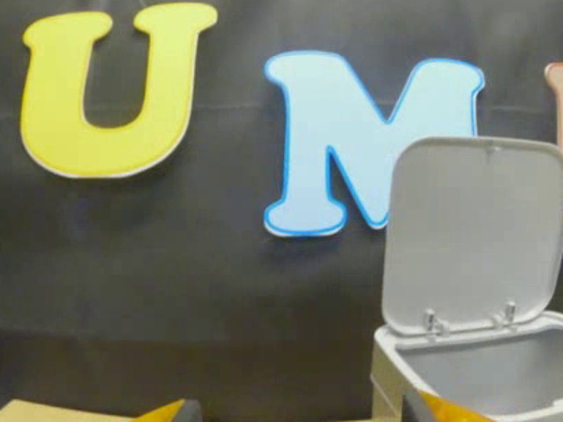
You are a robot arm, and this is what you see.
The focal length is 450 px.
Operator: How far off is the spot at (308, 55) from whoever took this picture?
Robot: 26.6 in.
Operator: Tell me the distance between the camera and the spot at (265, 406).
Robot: 27.5 in.
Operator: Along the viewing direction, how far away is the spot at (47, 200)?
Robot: 25.7 in.
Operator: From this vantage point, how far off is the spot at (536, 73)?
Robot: 28.3 in.
